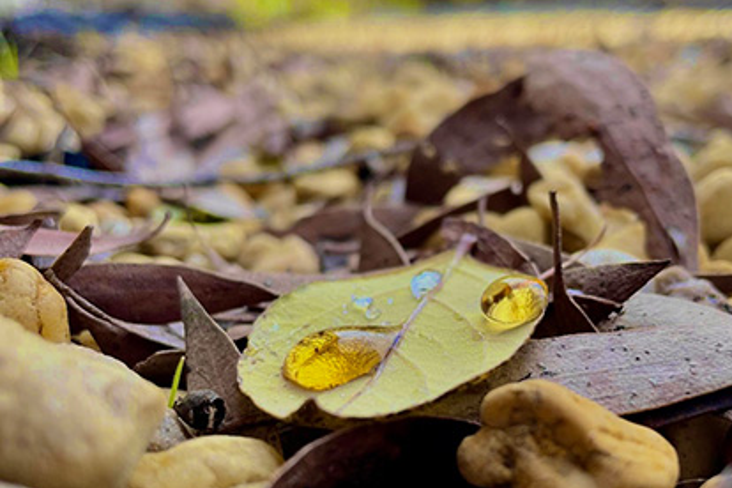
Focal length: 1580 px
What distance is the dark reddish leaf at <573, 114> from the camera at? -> ~276 mm.
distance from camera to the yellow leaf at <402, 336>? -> ~182 mm.
